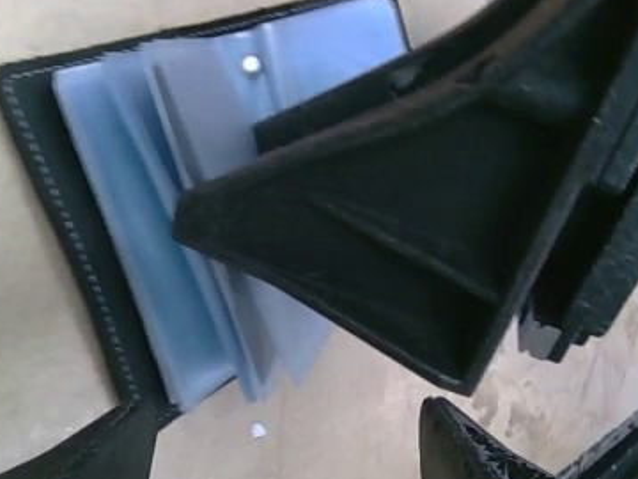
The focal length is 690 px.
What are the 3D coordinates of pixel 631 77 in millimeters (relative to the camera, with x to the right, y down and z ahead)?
(52, -27, 115)

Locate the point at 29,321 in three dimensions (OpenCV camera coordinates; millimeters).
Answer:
(-74, 21, 174)

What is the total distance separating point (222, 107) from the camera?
0.201 m

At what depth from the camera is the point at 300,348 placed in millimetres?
217

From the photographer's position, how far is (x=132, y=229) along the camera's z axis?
0.605 feet

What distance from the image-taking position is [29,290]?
17.4 centimetres

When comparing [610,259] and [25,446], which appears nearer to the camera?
[610,259]

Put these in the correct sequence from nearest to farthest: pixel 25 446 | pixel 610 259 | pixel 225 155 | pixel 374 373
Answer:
pixel 610 259
pixel 25 446
pixel 225 155
pixel 374 373

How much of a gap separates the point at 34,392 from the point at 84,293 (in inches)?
1.12

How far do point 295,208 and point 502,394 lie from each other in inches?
8.49

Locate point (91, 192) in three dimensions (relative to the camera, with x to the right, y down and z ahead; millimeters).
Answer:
(-59, -12, 181)

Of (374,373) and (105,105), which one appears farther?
(374,373)

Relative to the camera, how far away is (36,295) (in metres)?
0.176

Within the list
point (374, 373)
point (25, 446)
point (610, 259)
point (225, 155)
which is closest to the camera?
point (610, 259)

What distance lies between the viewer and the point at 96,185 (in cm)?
17.9

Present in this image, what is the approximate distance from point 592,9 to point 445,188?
0.042m

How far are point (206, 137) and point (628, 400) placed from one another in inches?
14.19

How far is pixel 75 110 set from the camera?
0.175 metres

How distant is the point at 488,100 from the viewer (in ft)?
0.425

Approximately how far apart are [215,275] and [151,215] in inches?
0.93

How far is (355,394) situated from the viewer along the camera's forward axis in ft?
0.846

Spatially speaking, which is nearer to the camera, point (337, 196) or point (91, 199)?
point (337, 196)

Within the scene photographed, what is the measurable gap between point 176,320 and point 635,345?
353 mm
